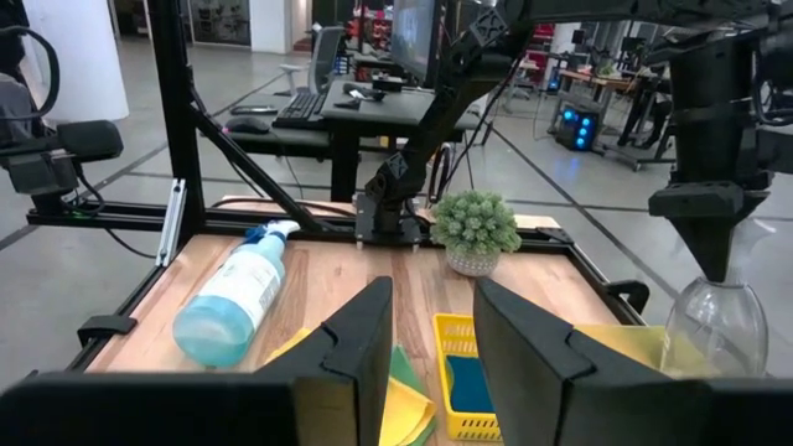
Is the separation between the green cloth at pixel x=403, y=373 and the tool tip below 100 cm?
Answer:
Yes
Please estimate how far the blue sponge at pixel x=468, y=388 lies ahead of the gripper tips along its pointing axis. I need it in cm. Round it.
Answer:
28
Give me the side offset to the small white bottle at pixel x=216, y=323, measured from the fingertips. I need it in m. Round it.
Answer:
left by 0.21
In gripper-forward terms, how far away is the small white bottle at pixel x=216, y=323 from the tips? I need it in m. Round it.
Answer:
0.29
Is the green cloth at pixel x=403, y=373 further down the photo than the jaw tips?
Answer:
Yes
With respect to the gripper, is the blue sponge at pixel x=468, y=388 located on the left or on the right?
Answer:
right
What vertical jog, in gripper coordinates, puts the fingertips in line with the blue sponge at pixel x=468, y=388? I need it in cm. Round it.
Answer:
down by 29
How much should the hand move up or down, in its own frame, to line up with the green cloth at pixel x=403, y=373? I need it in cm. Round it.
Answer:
down by 28
